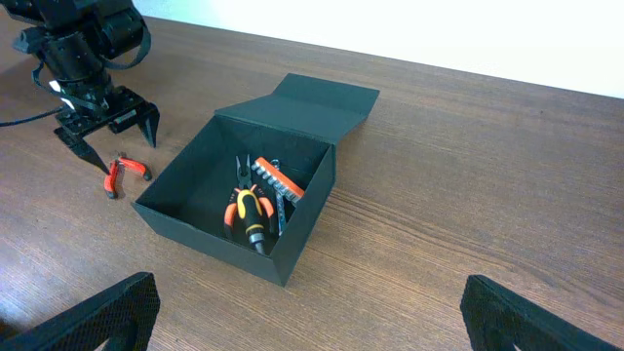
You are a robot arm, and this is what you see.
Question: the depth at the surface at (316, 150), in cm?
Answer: 45.4 cm

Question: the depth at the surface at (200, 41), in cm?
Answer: 81.5 cm

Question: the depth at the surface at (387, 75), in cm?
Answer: 66.1 cm

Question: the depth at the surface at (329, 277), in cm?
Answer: 39.4 cm

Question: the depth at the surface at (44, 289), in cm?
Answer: 41.0 cm

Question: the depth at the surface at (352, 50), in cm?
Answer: 73.3 cm

